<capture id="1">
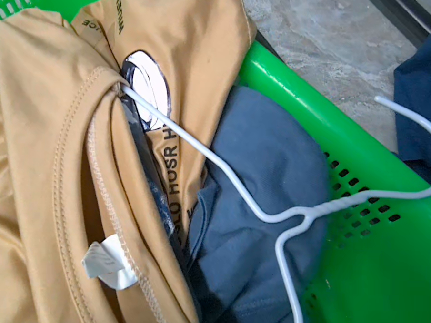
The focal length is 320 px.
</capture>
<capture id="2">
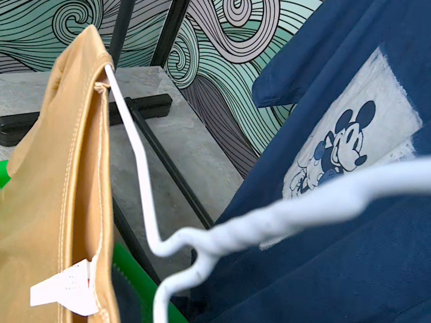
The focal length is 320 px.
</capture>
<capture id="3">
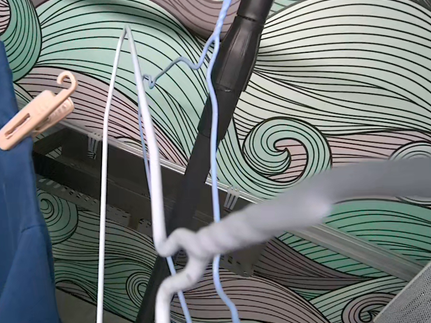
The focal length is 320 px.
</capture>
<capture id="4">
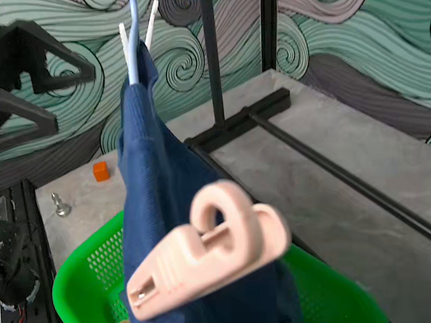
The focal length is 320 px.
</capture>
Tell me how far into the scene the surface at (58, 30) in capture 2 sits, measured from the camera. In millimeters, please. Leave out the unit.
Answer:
665
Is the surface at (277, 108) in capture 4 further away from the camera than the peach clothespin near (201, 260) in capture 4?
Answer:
yes
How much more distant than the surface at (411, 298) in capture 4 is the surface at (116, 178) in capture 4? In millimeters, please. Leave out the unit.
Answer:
223
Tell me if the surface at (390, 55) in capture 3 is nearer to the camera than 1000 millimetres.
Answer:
yes
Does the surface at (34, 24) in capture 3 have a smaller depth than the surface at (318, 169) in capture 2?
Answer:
no
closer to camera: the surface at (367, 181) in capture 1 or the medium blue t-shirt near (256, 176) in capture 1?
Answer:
medium blue t-shirt near (256, 176) in capture 1
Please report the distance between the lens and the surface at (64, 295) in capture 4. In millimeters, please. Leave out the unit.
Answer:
405
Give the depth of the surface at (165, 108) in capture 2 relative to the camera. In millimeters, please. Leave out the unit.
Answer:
770
